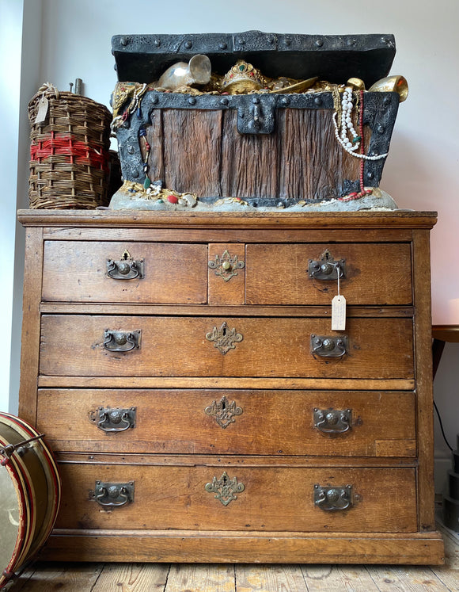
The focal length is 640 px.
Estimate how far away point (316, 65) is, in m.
1.68
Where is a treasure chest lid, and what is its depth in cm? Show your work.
Position in the image: (259, 55)
Edge pixels: (111, 52), (394, 55)
Size in the image = √((394 - 111)² + (55 - 52)²) = 283 px
Real size ≈ 71.7 cm
Distance = focal length · real size / size in the image = 640 · 71.7 / 283 = 162.1 cm
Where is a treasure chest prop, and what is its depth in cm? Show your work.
Position in the image: (252, 116)
Edge pixels: (114, 121), (396, 112)
Size in the image = √((396 - 114)² + (121 - 112)²) = 282 px
Real size ≈ 71.4 cm
Distance = focal length · real size / size in the image = 640 · 71.4 / 282 = 162.0 cm
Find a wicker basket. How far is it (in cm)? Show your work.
Position in the image: (68, 151)
Edge pixels: (66, 93), (70, 208)
Size in the image = √((70 - 66)² + (208 - 93)²) = 115 px
Real size ≈ 29.5 cm
Distance = focal length · real size / size in the image = 640 · 29.5 / 115 = 164.2 cm
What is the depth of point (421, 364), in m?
1.48
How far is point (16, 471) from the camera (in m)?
1.33
